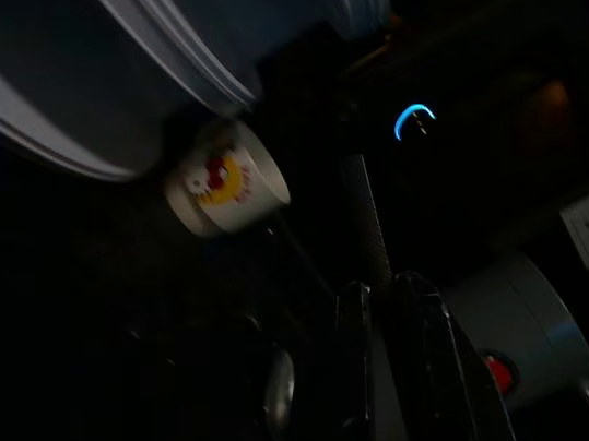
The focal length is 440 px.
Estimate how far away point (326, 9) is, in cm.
26.1
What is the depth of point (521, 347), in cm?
36.8
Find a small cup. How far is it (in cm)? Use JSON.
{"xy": [230, 183], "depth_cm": 36.0}
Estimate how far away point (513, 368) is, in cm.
36.9
